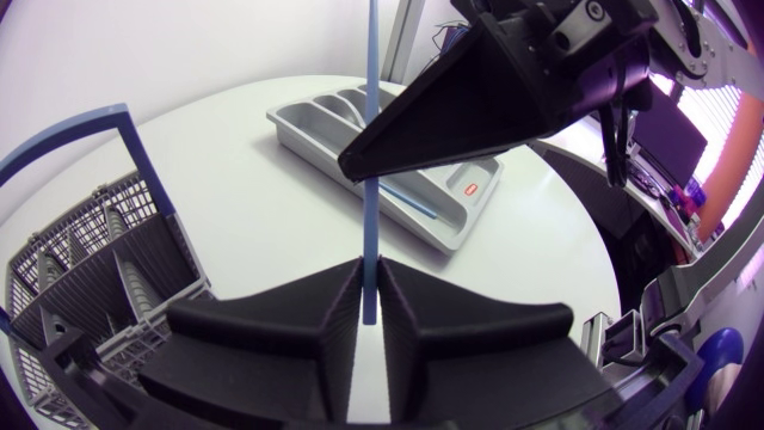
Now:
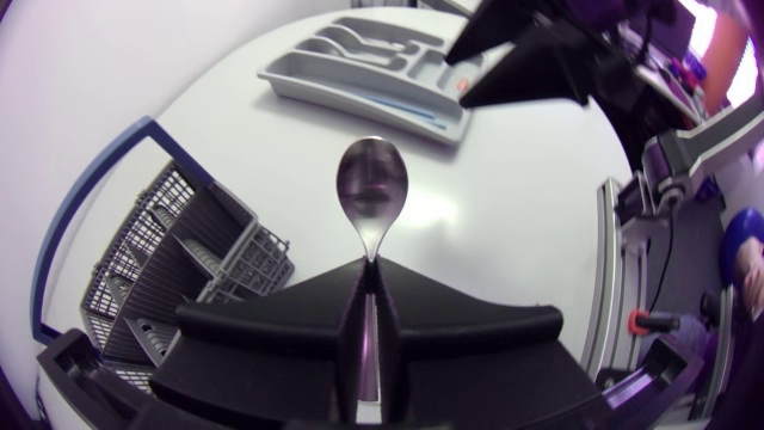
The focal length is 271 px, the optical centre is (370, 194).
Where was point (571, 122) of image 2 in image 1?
[568, 245]
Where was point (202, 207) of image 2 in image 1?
[153, 235]
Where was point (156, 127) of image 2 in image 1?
[130, 123]
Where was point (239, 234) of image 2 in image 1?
[187, 279]
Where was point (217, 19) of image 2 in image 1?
[251, 43]
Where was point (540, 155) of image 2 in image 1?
[534, 280]
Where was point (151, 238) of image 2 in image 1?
[97, 237]
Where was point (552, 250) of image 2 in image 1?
hidden
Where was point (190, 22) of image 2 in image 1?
[225, 34]
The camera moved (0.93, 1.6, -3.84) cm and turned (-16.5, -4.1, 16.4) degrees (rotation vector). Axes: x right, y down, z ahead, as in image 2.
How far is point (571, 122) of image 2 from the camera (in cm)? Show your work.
Same point in image 1: (568, 245)
Lens distortion: too large to triangulate
Depth ~ 40.3 cm
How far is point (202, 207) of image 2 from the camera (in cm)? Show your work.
Same point in image 1: (153, 235)
Lens distortion: too large to triangulate
Depth ~ 21.4 cm
